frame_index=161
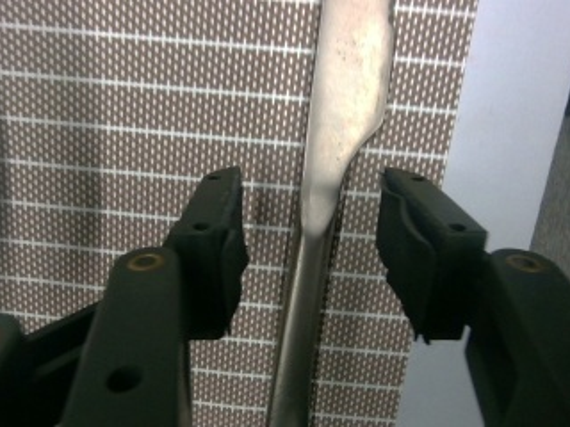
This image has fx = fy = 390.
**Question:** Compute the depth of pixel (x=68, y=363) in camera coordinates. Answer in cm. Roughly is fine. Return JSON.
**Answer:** {"result_cm": 6}

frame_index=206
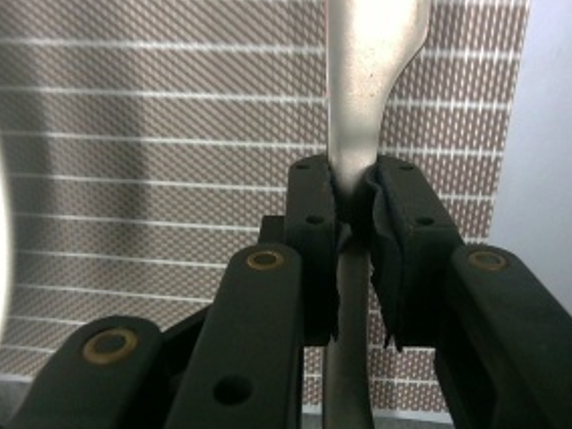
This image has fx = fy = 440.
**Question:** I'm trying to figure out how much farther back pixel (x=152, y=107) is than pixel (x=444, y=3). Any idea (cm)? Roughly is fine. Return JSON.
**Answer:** {"result_cm": 2}

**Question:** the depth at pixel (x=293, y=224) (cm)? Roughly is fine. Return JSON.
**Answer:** {"result_cm": 8}

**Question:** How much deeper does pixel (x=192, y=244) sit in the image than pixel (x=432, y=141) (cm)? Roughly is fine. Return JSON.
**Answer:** {"result_cm": 2}

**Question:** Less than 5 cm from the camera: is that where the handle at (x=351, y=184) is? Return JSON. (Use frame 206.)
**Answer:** {"result": false}

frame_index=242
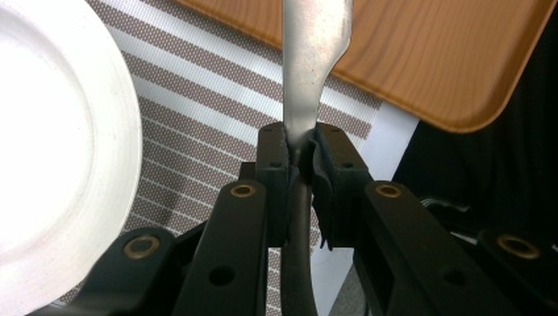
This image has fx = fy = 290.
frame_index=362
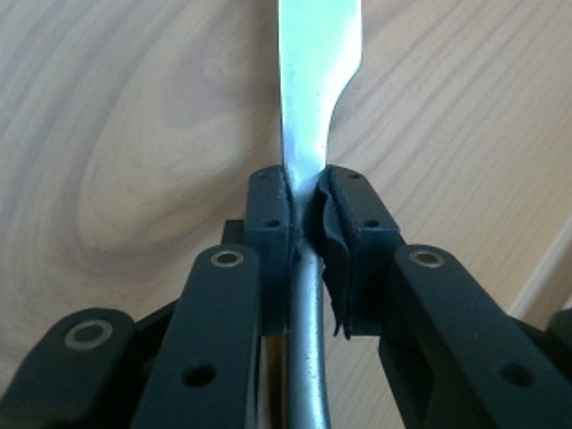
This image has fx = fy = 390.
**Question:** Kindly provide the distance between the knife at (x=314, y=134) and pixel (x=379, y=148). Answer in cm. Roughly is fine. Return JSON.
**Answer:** {"result_cm": 4}

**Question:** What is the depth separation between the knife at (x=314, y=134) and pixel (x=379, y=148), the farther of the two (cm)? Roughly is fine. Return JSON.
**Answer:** {"result_cm": 3}

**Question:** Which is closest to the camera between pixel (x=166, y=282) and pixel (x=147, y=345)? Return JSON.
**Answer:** {"result": "pixel (x=147, y=345)"}

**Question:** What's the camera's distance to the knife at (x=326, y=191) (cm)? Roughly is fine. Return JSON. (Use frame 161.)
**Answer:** {"result_cm": 12}

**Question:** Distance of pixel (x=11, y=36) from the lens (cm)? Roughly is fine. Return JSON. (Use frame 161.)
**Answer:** {"result_cm": 11}

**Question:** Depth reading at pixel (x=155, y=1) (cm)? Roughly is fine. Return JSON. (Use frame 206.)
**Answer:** {"result_cm": 12}

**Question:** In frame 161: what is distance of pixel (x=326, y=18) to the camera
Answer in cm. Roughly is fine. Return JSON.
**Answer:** {"result_cm": 11}

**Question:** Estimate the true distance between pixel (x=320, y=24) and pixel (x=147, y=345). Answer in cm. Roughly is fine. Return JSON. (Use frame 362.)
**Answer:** {"result_cm": 8}

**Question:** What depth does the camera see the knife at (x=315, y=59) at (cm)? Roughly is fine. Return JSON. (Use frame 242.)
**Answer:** {"result_cm": 9}

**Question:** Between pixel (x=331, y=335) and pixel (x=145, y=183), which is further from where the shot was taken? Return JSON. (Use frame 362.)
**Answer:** {"result": "pixel (x=331, y=335)"}

